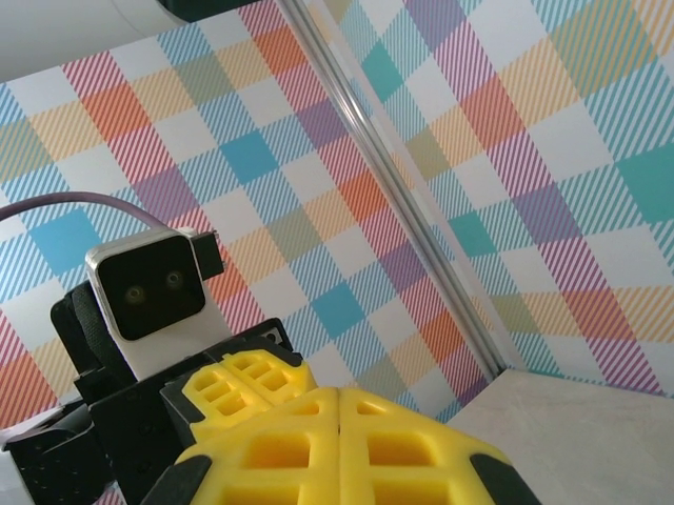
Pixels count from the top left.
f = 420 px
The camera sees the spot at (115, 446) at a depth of 17.0 centimeters.
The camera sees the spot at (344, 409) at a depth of 7.8 centimeters.
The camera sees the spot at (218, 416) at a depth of 14.6 centimeters.
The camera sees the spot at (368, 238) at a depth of 86.9 centimeters.
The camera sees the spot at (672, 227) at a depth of 48.5 centimeters.
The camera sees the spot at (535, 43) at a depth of 51.2 centimeters.
